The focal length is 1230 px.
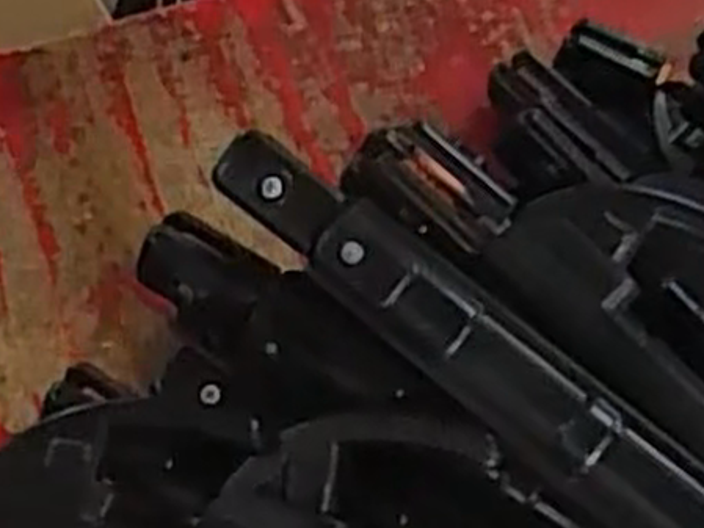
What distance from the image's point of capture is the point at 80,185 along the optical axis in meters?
0.524

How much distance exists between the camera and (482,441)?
36.6 centimetres

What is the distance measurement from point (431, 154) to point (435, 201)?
15mm

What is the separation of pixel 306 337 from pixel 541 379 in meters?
0.075

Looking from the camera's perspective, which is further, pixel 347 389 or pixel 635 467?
pixel 347 389

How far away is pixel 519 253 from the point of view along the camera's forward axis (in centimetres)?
38.3

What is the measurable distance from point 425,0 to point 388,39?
0.098ft

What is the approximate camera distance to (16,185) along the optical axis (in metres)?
0.519

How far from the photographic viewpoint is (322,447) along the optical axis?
14.95 inches

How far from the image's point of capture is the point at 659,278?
40.2 cm

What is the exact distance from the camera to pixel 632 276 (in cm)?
39.0

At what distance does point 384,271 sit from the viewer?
1.221 feet

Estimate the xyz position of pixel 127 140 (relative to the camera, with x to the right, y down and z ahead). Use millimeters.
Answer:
(-98, -54, 535)

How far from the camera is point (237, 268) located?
398 millimetres

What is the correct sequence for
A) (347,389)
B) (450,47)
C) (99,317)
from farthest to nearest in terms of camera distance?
(450,47), (99,317), (347,389)

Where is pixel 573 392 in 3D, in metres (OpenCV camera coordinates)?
(0.064, 0.037, 0.359)

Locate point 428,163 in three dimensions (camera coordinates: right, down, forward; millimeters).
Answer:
(24, -31, 390)

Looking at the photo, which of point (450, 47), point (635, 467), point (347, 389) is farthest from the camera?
point (450, 47)

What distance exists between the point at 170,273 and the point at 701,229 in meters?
0.170

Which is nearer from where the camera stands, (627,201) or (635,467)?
(635,467)

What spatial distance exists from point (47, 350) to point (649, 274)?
0.769 feet

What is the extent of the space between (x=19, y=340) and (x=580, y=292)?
0.229m

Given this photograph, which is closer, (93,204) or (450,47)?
(93,204)
